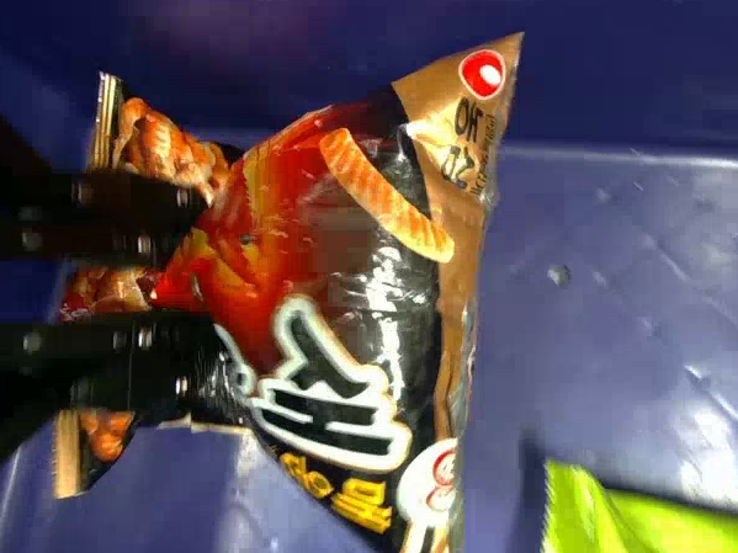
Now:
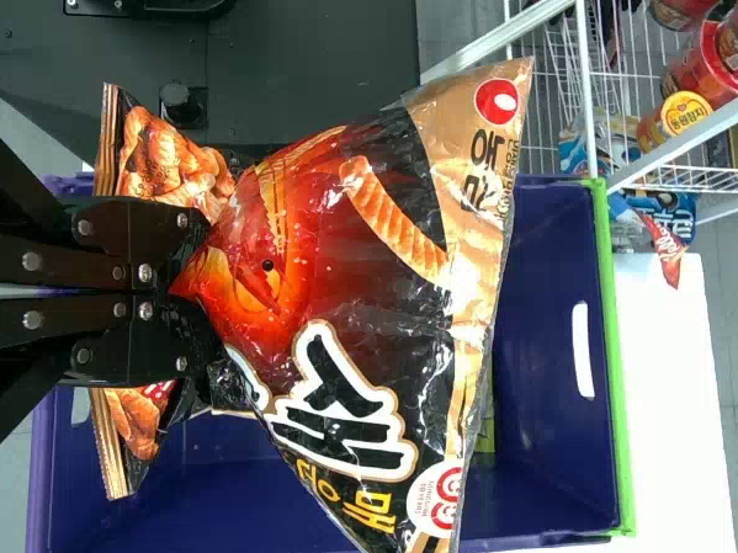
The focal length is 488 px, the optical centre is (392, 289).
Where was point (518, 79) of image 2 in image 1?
moved
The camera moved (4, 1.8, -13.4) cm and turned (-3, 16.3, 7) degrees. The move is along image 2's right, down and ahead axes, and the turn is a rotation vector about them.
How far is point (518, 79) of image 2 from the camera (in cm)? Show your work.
In image 1: it moved, so can't triangulate
Depth by eye ≈ 13.4 cm
